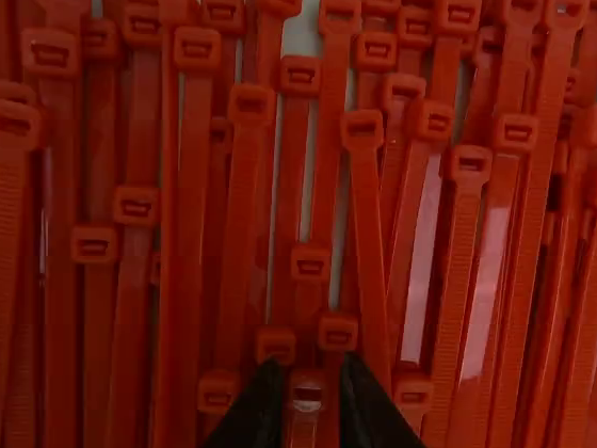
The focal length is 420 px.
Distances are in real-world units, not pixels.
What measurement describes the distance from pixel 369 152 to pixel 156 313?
0.199 ft

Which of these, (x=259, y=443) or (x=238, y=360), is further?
(x=238, y=360)

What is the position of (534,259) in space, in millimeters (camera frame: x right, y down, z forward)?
(58, 9, 100)

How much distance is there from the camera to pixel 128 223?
89 mm

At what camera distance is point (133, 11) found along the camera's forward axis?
0.086 metres

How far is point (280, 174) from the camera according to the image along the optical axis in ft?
0.316

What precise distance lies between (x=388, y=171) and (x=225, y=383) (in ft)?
0.187

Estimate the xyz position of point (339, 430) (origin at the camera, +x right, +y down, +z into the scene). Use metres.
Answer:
(0.010, 0.050, 0.099)

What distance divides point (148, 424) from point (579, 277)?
0.109m

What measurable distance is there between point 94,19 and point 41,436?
91 mm

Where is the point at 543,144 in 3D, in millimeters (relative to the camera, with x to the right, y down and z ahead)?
(58, -19, 96)

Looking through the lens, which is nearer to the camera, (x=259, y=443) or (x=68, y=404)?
(x=259, y=443)

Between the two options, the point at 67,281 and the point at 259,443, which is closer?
the point at 259,443

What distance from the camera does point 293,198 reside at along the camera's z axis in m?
0.097

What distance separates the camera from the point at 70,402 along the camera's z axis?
9.2 centimetres

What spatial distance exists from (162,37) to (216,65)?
1.3 cm

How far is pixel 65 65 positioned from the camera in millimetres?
82

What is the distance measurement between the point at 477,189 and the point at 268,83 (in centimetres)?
5.3

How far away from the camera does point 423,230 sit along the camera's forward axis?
97mm

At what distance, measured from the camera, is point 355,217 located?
0.307 ft

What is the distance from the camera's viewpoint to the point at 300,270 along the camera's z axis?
0.314 feet
